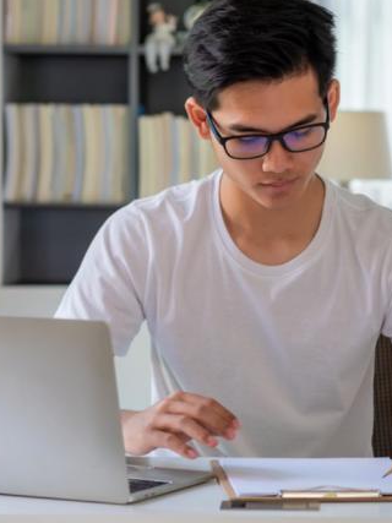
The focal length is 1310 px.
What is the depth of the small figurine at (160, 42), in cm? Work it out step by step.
Opposite edges: (159, 3), (154, 73)
True size ≈ 21.3 cm
Size in the image = √((159 - 154)² + (73 - 3)²) = 70 px
Distance from the camera = focal length · true size / size in the image = 1310 · 21.3 / 70 = 398.6 cm
